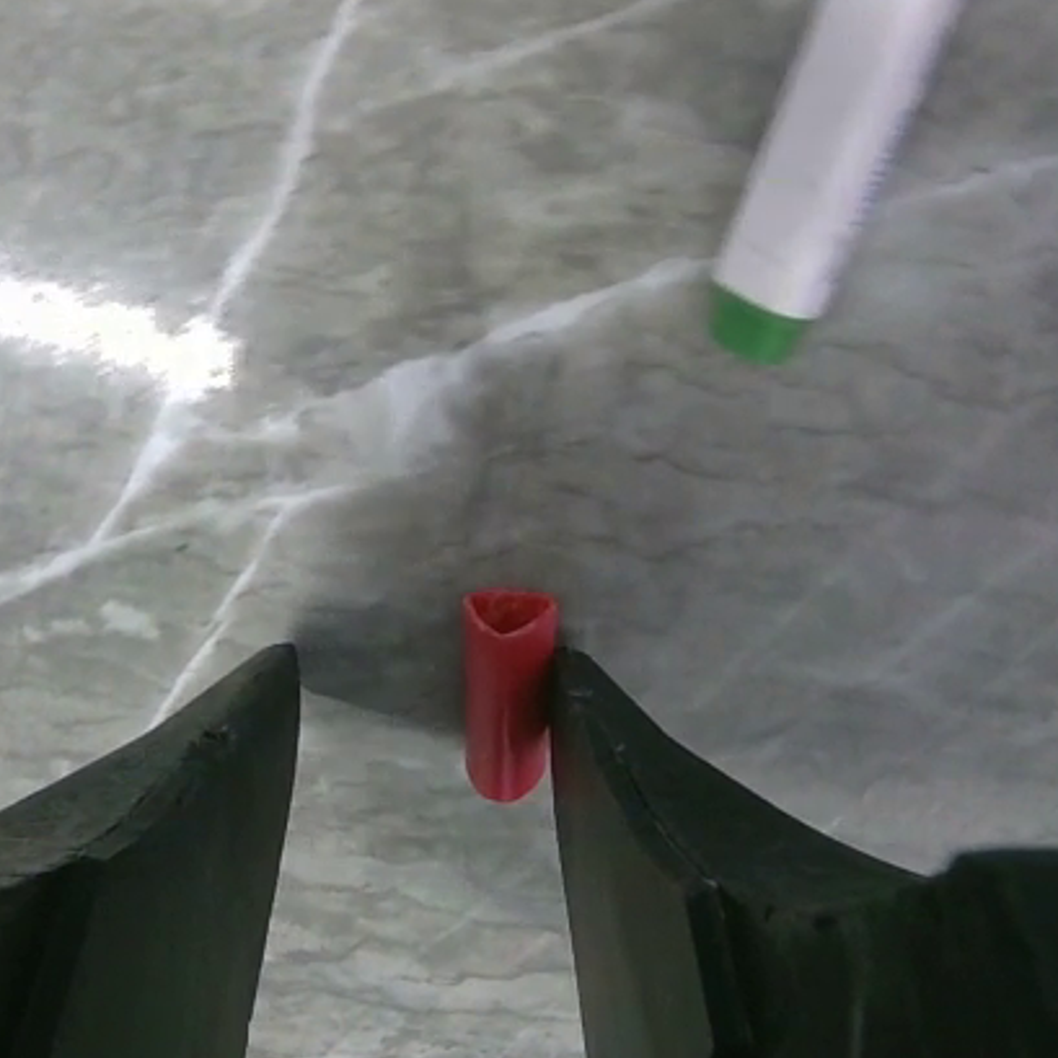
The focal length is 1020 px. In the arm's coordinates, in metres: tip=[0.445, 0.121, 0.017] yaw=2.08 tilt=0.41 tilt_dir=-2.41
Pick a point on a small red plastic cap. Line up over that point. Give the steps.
Small red plastic cap: at (513, 627)
Going straight down, the gripper lands at: (420, 662)
Error right in the image ≈ 0.013 m
Error up in the image ≈ 0.009 m
Image right, in the arm's axes = (cos(yaw), sin(yaw)) = (cos(2.08), sin(2.08)) = (-0.487, 0.873)
Image up, in the arm's axes = (-sin(yaw), cos(yaw)) = (-0.873, -0.487)
Move = error right × image right + error up × image up = 0.013 × (-0.487, 0.873) + 0.009 × (-0.873, -0.487) = (-0.014, 0.007) m
Target = tip + move = (0.445, 0.121) + (-0.014, 0.007) = (0.431, 0.128) m
Length of the move = √((-0.014)² + 0.007²) = 0.016 m
Lined up to begin with (within 0.02 m)? 0.016 < 0.02, so yes
